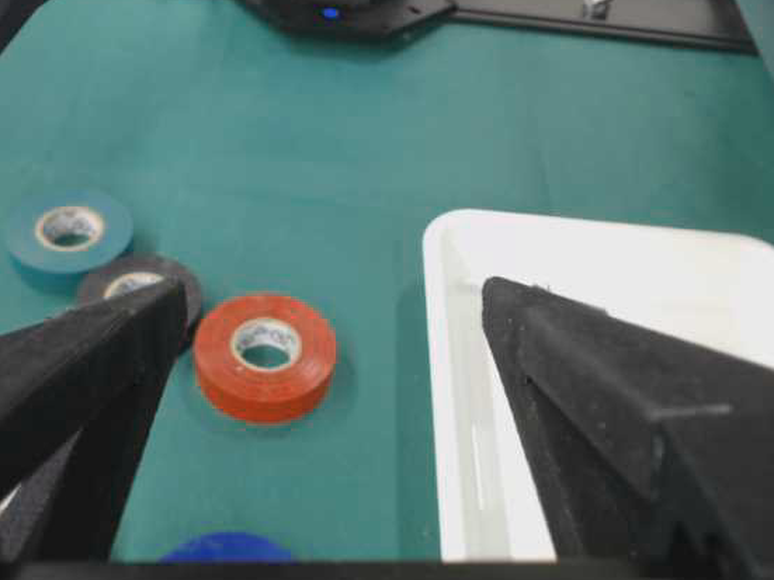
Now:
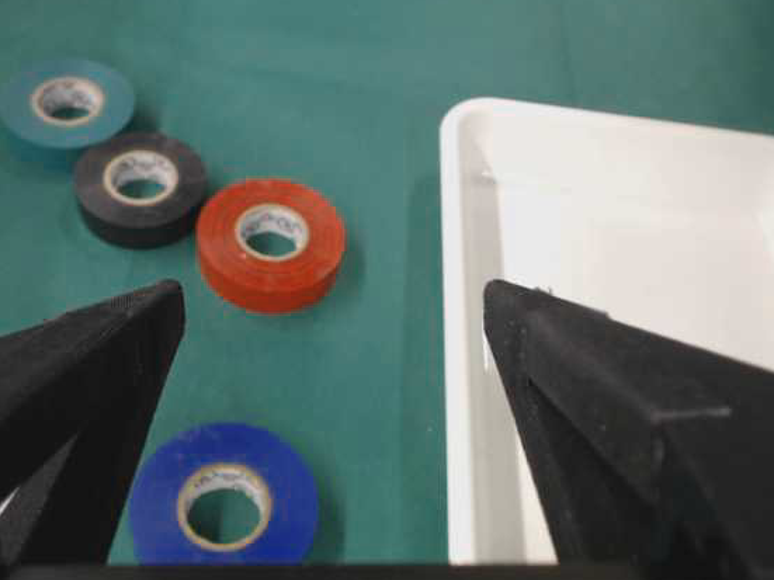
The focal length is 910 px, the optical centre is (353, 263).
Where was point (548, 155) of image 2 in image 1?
[527, 261]
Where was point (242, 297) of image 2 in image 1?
[238, 409]
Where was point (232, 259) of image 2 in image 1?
[228, 371]
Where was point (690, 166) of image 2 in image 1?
[663, 266]
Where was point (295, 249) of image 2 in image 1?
[289, 360]
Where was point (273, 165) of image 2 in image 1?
[265, 281]
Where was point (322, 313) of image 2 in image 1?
[317, 422]
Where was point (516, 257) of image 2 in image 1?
hidden
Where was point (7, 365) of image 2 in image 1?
on the gripper
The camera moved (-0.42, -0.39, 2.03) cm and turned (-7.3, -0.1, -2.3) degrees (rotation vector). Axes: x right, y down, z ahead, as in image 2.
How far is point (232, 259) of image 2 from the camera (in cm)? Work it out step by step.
Same point in image 1: (228, 371)
Lens distortion: small
Without the rotation = (228, 371) rotated by (7.3, 0.1, 2.3) degrees = (229, 250)
Disparity in y = 250 - 259 = -9 px, too small to triangulate
Estimated depth ~ 43.2 cm
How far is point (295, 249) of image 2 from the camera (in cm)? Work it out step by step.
Same point in image 1: (289, 360)
Lens distortion: small
Without the rotation = (289, 360) rotated by (7.3, 0.1, 2.3) degrees = (289, 241)
Disparity in y = 241 - 249 = -8 px, too small to triangulate
Estimated depth ~ 46.0 cm
